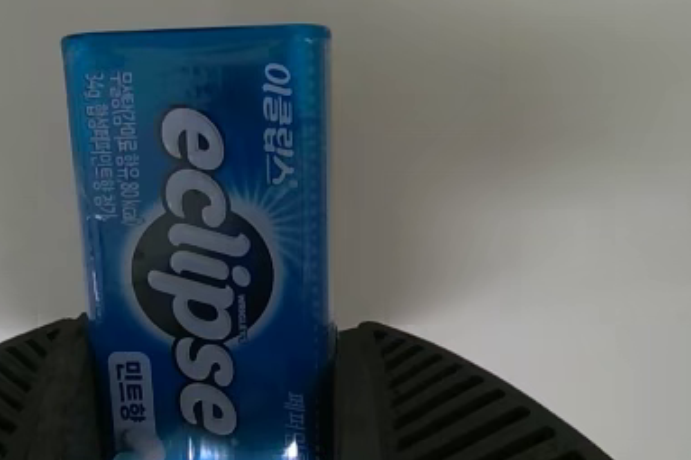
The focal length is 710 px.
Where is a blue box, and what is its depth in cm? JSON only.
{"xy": [199, 125], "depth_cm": 9.8}
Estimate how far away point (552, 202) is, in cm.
15.1
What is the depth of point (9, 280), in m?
0.147
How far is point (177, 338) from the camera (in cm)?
10.5
